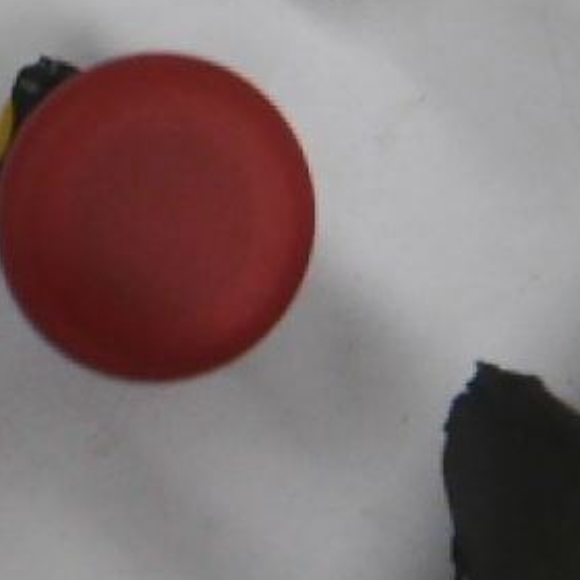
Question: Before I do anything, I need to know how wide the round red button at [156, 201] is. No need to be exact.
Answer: 4 cm

